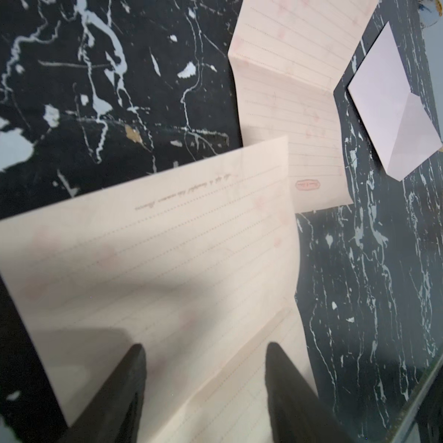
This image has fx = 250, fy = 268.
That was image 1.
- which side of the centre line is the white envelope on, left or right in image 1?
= right
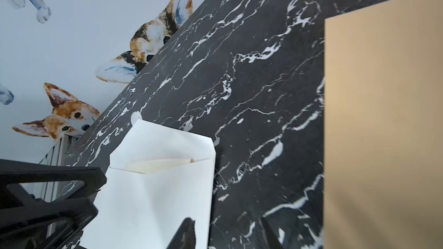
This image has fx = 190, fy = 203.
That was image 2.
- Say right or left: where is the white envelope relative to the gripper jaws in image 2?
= left
